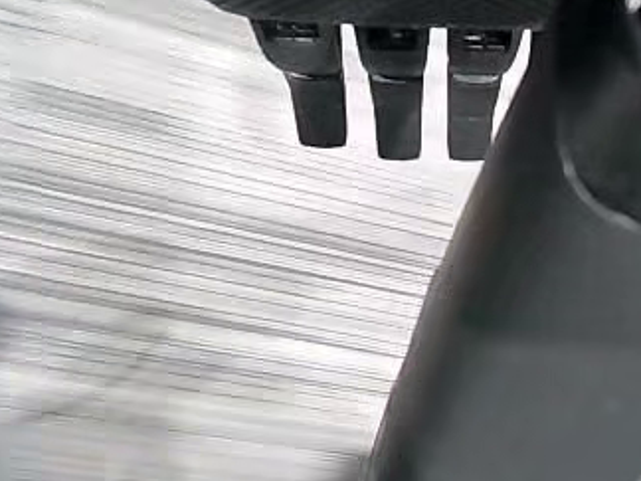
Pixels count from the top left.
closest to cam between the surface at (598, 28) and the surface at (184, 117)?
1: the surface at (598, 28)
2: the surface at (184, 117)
1
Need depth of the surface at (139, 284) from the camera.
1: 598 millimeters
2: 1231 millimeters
1
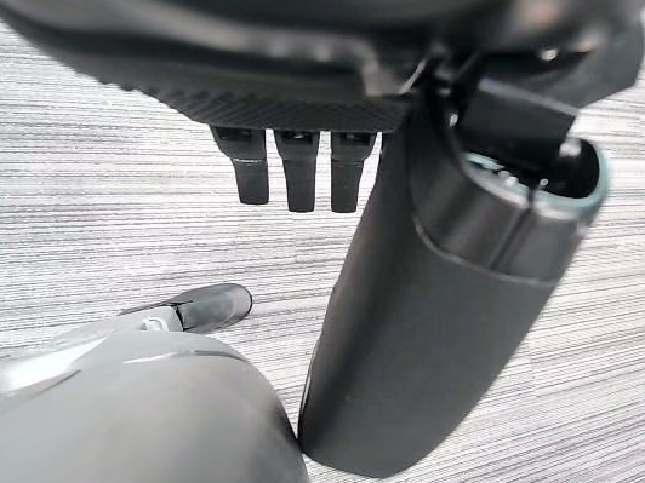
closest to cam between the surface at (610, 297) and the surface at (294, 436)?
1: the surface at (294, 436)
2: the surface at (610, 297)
1
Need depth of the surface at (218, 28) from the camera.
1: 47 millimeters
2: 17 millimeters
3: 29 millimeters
1
